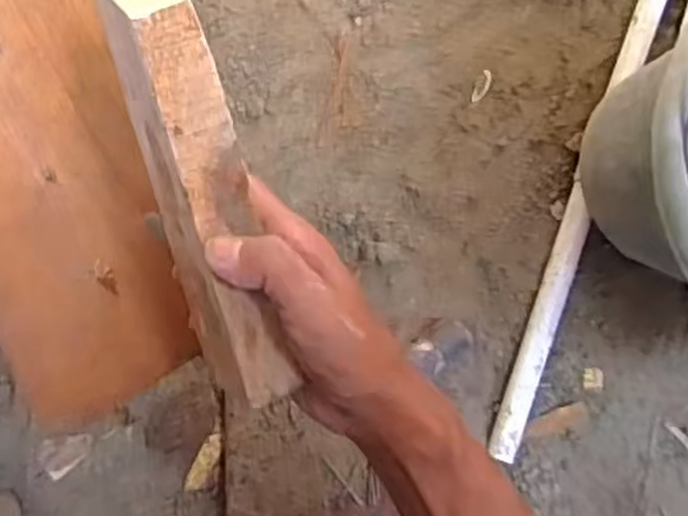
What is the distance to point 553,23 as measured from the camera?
0.663 m

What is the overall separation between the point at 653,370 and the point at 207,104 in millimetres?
470

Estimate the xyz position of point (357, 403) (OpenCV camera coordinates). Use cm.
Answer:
(0.4, 6.8, 38.1)

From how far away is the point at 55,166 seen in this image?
42.1 cm

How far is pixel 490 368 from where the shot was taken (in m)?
0.646

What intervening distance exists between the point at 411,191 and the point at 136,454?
0.298 m

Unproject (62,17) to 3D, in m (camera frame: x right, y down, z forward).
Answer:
(-0.163, -0.140, 0.414)

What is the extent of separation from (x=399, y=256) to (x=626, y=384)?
0.668 feet

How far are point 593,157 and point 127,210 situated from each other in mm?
359

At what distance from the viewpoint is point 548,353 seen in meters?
0.638

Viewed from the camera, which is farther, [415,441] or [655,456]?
[655,456]

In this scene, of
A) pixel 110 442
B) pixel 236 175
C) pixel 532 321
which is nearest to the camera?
pixel 236 175

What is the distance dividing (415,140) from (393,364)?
0.293 metres

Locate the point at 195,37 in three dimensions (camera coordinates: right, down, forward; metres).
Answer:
(-0.069, -0.102, 0.340)

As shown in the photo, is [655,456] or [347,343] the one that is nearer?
[347,343]

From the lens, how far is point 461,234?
65.0 cm

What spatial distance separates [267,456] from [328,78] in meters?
0.298

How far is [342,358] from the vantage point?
362 mm

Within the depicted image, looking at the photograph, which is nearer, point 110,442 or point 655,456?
point 110,442

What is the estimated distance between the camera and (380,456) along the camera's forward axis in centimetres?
40.2

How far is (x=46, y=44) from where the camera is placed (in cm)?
41.1

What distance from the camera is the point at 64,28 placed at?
0.415m

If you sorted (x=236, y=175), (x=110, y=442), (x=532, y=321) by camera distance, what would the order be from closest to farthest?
(x=236, y=175)
(x=110, y=442)
(x=532, y=321)
